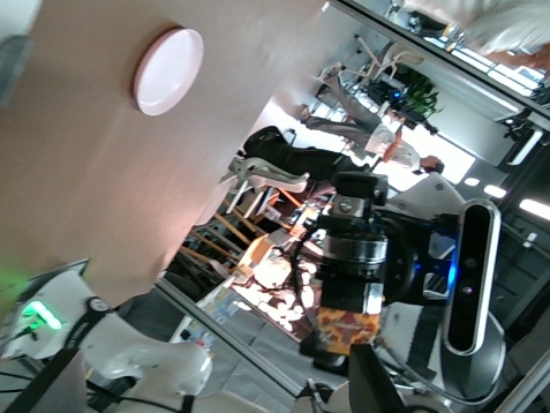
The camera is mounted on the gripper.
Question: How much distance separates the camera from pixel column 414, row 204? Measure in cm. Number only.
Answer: 41.4

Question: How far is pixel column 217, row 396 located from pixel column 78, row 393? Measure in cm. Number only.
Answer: 72.3

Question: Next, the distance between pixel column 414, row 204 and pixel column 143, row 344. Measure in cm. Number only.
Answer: 73.5

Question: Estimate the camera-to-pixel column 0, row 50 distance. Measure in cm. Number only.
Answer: 33.4

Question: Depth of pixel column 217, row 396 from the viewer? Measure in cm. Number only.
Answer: 80.9

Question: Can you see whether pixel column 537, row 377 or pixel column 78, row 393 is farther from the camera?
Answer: pixel column 537, row 377

